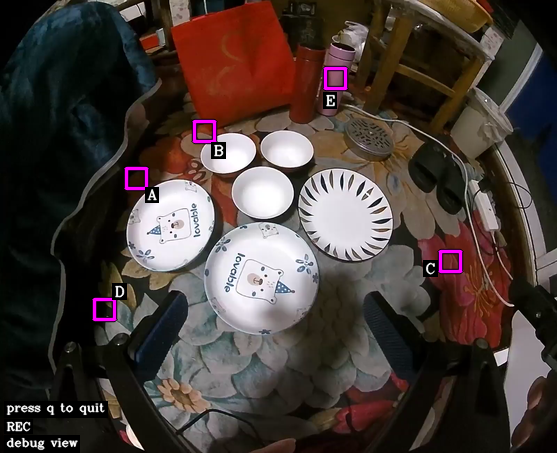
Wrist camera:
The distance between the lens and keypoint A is 0.43 m.
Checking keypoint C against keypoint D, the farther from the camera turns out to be keypoint C.
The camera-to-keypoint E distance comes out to 0.42 m.
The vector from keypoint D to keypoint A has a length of 0.31 m.
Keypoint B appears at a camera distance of 0.49 m.
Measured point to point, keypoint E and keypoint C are 0.54 m apart.
